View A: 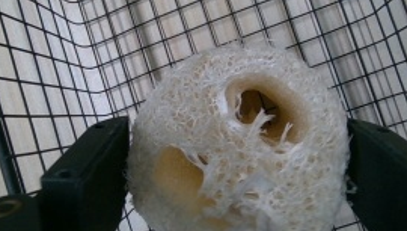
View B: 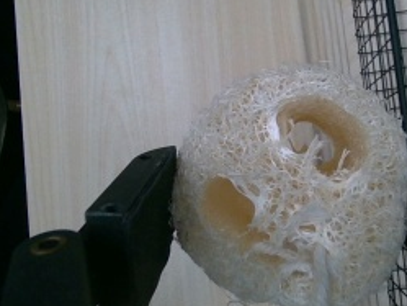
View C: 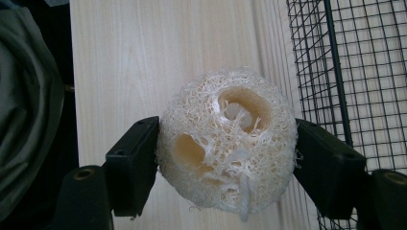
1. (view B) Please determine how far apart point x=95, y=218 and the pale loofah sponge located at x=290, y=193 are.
~4.0 centimeters
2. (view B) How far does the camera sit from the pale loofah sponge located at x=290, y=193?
~7.7 centimeters
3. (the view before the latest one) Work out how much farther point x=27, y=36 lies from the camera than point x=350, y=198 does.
~20.6 centimeters
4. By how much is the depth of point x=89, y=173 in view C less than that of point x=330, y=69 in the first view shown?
9.8 centimeters
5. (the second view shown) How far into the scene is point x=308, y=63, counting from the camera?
~23.7 centimeters
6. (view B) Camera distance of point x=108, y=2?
~26.9 centimeters
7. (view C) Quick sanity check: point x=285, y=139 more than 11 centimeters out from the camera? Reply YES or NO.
NO
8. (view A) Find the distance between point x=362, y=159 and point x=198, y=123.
~4.4 centimeters
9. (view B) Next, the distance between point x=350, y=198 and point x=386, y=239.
~1.3 centimeters
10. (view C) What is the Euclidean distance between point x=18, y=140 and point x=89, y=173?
~31.8 centimeters
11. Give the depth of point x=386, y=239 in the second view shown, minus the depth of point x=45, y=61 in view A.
-10.9 centimeters
